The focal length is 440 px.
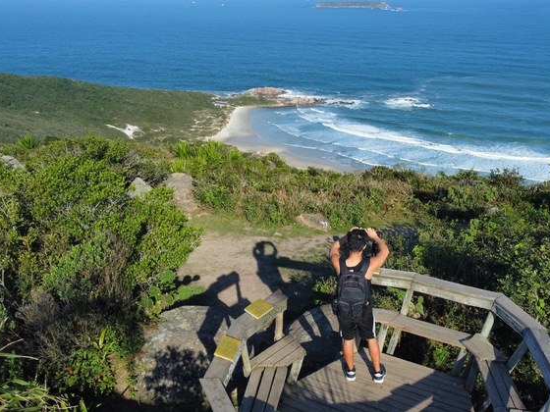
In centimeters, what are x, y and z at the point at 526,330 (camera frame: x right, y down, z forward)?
(235, 116, 392)

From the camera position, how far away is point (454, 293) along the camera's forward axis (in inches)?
183

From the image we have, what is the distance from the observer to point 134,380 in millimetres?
5814

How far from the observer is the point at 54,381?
5.42 metres

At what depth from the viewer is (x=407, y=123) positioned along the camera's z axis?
44796 millimetres

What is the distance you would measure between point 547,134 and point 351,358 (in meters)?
43.2

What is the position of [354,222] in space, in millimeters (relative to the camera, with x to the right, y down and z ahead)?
(2054, 419, 11224)

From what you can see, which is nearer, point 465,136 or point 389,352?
point 389,352

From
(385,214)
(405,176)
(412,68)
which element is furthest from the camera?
(412,68)

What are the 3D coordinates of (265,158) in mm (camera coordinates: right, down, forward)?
(-473, -2577, 23831)

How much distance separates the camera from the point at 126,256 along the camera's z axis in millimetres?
6973

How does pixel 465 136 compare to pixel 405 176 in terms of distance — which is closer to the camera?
pixel 405 176

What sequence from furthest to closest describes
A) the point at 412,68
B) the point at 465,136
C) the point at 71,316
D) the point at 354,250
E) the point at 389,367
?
the point at 412,68 → the point at 465,136 → the point at 71,316 → the point at 389,367 → the point at 354,250

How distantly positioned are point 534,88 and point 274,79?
127 ft

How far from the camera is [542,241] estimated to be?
623cm

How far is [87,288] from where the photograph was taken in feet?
21.0

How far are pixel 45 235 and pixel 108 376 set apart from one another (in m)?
2.76

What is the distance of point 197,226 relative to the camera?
1156 centimetres

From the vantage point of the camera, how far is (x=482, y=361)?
434 cm

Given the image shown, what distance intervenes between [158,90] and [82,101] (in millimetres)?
10167

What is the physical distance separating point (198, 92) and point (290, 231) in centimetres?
6093

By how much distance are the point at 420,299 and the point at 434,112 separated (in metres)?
46.7
